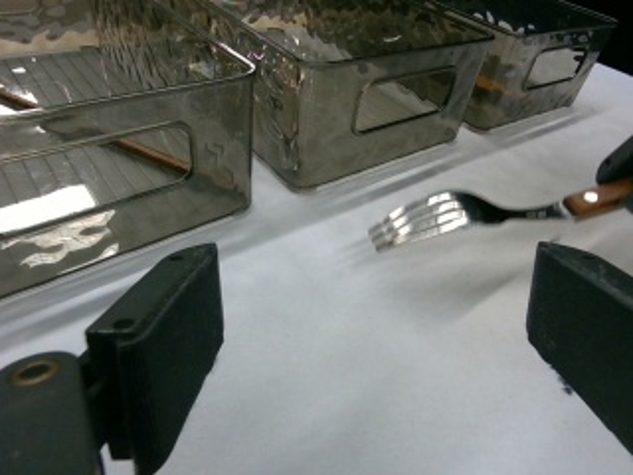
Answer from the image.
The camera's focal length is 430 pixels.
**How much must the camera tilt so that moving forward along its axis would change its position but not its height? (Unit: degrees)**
Roughly 42 degrees

